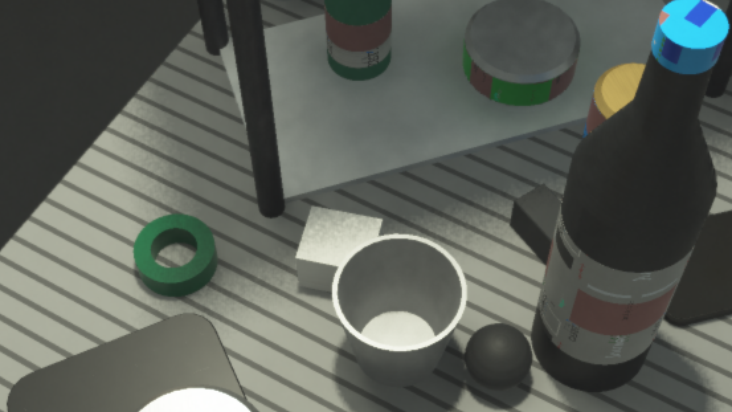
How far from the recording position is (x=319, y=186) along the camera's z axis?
2.726ft

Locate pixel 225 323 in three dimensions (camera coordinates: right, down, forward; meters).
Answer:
(-0.094, 0.079, 0.776)

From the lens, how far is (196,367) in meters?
0.65

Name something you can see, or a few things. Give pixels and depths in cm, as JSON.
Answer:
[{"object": "bottle", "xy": [358, 15], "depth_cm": 82.6}, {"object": "block", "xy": [331, 244], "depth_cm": 76.8}]

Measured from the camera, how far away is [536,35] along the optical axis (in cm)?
86.2

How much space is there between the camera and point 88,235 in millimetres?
817

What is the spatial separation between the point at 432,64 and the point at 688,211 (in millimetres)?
343

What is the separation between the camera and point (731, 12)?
81.2 centimetres

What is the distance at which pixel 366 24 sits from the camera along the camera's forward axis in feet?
2.74

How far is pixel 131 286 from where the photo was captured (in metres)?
0.79

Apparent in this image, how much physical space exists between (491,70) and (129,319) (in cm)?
31.3

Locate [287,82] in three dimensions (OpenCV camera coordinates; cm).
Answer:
(-5.9, -9.3, 88.5)

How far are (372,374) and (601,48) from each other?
330mm

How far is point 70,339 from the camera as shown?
2.528ft
